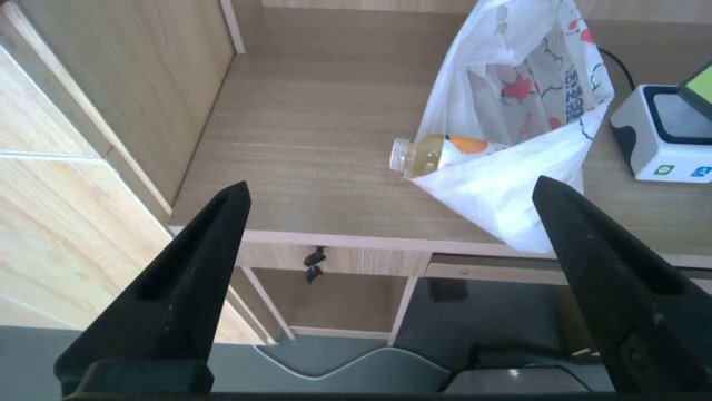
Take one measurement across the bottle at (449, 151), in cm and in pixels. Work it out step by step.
Actual size ~ 12.3 cm
Opposite edges: (391, 160), (501, 145)
Size in pixels = sqrt((501 - 391)**2 + (160 - 145)**2) = 111 px
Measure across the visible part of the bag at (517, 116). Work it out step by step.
Actual size ~ 19.0 cm
Opposite edges: (433, 88), (592, 141)
Size in pixels = sqrt((592 - 433)**2 + (141 - 88)**2) = 168 px
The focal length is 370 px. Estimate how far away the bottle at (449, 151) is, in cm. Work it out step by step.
Depth = focal length * actual size / size in pixels = 370 * 12.3 / 111 = 41.0 cm
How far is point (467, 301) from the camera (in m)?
1.07
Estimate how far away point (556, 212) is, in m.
0.11
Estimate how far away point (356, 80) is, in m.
0.56
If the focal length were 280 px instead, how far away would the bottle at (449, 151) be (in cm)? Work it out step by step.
Depth = focal length * actual size / size in pixels = 280 * 12.3 / 111 = 31.0 cm
